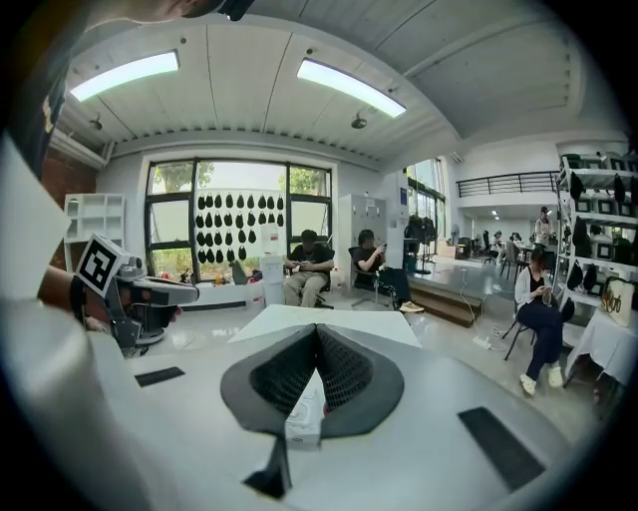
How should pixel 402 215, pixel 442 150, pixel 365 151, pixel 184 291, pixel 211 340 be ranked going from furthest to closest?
pixel 402 215 > pixel 365 151 > pixel 442 150 > pixel 211 340 > pixel 184 291

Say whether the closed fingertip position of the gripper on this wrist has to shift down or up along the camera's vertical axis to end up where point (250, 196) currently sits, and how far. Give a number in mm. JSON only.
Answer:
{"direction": "up", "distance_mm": 1045}

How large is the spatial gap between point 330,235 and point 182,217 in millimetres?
2825

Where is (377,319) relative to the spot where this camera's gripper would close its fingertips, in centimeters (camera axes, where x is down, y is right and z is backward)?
(26.4, 27.7, -53.0)

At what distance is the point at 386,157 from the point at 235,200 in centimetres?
322.0

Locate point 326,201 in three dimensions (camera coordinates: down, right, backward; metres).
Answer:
(-1.062, 0.157, -3.081)

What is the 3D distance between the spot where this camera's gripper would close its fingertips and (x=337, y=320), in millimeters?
614

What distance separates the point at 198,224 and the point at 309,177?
7.460 feet

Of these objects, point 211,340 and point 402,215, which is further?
point 402,215

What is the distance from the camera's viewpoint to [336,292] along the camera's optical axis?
279.4 cm

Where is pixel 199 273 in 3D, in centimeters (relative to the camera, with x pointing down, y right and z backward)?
(39.6, -208.6, -222.0)

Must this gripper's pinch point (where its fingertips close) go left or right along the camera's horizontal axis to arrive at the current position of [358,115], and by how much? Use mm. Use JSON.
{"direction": "right", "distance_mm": 492}

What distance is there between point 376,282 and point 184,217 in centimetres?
321.0

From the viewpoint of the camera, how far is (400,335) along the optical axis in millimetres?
506

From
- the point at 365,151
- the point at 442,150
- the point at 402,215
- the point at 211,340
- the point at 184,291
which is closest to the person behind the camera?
the point at 184,291

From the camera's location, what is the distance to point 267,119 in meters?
1.716

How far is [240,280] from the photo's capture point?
2250 millimetres

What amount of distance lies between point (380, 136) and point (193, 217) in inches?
137.29

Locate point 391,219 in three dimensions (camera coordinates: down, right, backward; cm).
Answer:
(-80.3, 179.5, -348.8)

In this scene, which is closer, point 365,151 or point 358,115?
point 358,115

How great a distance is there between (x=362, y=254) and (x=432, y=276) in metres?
1.951

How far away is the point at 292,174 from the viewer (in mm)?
2756

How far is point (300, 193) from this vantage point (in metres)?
2.874

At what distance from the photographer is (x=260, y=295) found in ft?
7.246

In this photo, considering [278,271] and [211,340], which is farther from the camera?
[278,271]

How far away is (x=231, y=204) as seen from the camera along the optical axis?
2.353m

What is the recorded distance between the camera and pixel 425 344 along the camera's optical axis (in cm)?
129.5
